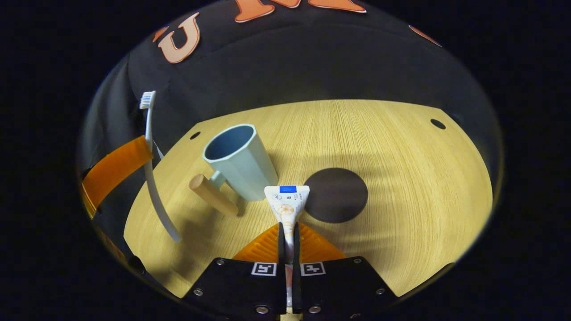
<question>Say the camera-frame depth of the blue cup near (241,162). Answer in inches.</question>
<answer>About 6.0 in.</answer>
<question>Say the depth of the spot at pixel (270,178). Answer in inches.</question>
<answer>About 7.9 in.</answer>
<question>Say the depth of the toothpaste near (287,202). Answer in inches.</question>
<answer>About 5.8 in.</answer>
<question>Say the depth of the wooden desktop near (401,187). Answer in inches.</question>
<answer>About 6.2 in.</answer>
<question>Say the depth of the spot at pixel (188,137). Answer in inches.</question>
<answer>About 18.7 in.</answer>
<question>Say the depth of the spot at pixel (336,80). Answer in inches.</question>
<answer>About 11.4 in.</answer>
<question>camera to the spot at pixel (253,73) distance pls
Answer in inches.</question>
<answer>About 12.6 in.</answer>
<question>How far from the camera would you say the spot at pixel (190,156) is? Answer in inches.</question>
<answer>About 14.5 in.</answer>
